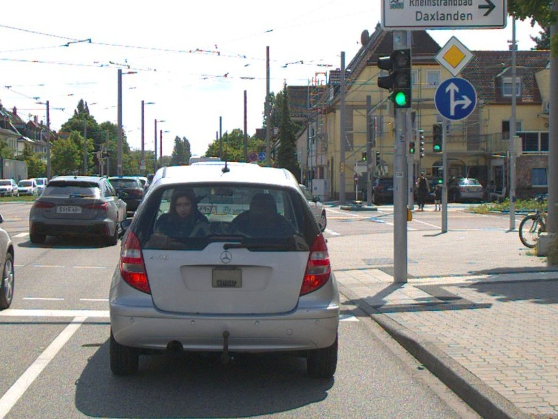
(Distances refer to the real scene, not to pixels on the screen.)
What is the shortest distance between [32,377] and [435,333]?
3.71 metres

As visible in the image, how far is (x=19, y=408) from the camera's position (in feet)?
20.8

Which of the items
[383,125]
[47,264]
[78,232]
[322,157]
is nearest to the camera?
[47,264]

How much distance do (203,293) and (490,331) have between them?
339 cm

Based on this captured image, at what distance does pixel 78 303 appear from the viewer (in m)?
11.3

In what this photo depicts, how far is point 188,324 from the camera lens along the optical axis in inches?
266

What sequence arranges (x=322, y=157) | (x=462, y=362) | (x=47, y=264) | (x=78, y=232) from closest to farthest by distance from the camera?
1. (x=462, y=362)
2. (x=47, y=264)
3. (x=78, y=232)
4. (x=322, y=157)

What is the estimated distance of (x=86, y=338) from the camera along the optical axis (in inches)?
357

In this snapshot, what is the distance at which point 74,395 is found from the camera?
6842 mm

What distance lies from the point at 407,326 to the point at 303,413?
341 centimetres

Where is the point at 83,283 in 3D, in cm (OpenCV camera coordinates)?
(-274, 98, 1355)

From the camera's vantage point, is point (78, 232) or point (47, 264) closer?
point (47, 264)

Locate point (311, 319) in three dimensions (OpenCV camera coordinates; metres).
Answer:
(0.22, 0.73, 6.85)

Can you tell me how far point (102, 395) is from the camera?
6.80m

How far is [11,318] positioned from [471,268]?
786cm

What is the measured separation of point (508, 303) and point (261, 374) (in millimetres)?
4661

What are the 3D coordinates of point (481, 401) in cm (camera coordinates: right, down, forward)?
(138, 125, 680)

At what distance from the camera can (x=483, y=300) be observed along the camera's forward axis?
11555 mm

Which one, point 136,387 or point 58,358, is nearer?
point 136,387

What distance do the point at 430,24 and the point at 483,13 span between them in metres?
0.78

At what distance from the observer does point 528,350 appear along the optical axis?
8.05 metres

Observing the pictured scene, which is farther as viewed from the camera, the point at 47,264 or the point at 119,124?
the point at 119,124

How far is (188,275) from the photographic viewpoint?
6816mm
